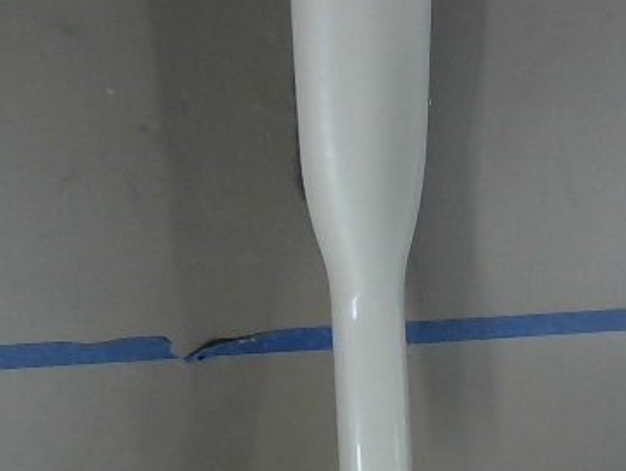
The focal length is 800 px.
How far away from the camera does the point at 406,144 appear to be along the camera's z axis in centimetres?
24.2

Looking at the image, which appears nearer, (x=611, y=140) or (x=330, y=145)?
(x=330, y=145)

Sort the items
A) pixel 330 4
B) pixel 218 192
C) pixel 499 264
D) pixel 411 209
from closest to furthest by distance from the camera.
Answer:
pixel 330 4 → pixel 411 209 → pixel 218 192 → pixel 499 264

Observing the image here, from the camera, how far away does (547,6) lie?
0.285 m

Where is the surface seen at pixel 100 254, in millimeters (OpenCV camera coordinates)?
(-77, 7, 292)

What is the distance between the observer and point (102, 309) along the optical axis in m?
0.299

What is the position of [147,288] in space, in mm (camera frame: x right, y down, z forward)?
(-62, 20, 299)

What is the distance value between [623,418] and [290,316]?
0.160 metres

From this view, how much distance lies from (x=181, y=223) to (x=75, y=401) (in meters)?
0.083

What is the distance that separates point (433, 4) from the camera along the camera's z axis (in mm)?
280

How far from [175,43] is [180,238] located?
0.068 meters

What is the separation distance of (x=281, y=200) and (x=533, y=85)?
10.1 centimetres

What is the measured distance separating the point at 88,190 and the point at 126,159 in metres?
0.018

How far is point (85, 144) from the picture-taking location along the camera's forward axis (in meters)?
0.280

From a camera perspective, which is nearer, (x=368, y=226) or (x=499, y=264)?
(x=368, y=226)

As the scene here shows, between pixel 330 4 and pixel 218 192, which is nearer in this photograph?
pixel 330 4

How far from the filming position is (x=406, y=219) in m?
0.249

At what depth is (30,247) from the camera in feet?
0.945

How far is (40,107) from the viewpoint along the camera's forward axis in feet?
0.900

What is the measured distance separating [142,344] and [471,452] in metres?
0.149

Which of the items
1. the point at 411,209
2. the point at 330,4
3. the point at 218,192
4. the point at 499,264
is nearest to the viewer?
the point at 330,4

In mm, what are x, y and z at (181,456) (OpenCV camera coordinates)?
(-54, 90, 322)

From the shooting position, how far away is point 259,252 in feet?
0.985
